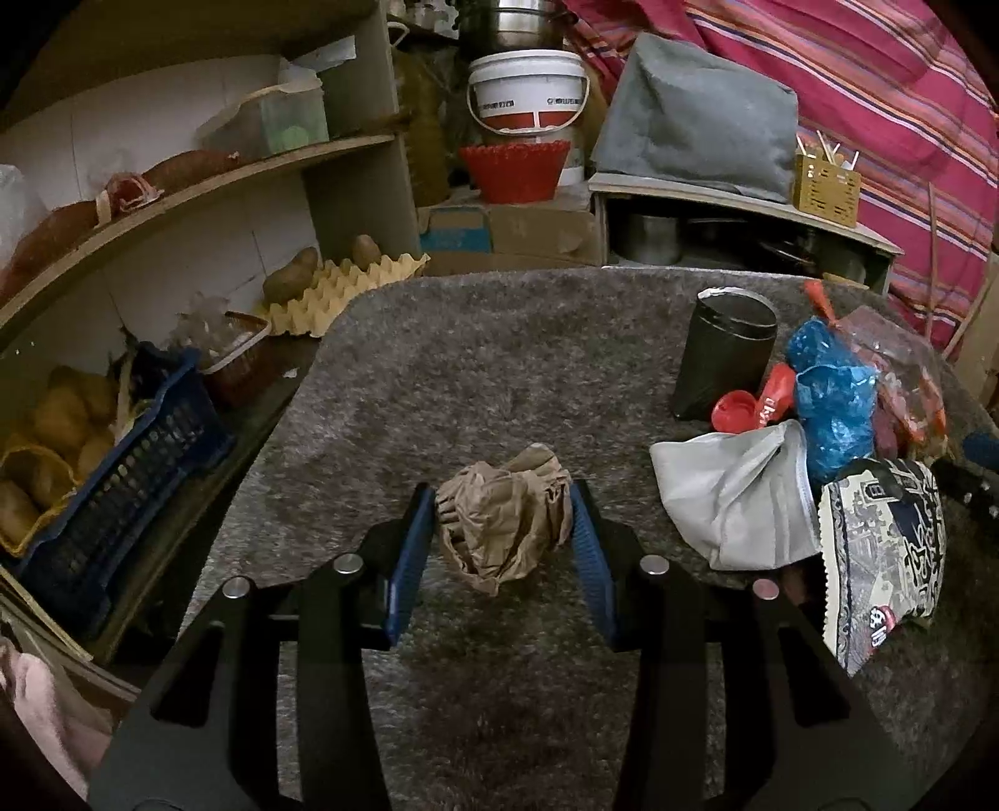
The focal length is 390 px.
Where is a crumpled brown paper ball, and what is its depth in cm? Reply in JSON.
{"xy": [501, 523], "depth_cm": 10.8}
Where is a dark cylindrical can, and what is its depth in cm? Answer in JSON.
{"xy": [724, 355], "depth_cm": 19.5}
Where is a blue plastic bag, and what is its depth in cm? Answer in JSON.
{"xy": [829, 405], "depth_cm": 12.3}
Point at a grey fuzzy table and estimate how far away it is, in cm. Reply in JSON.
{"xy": [487, 350], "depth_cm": 30.6}
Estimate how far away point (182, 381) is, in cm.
30.6
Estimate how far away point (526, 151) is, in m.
0.628
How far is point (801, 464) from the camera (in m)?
0.133
